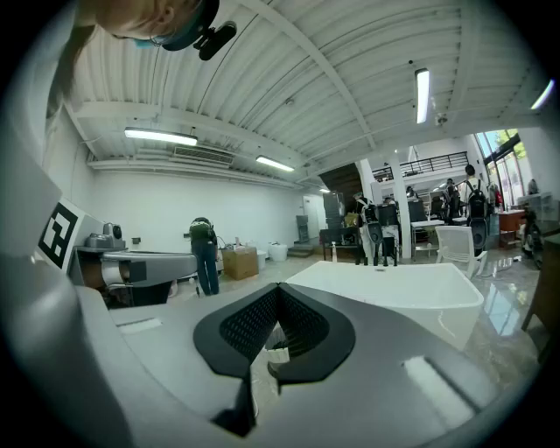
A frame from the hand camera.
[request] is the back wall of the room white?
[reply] Yes, it's white.
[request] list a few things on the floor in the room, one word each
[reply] Person, box, chair
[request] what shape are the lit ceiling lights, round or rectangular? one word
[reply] Rectangular
[request] What's the camera's distance to the person at (206, 255)?
[reply] 188 cm
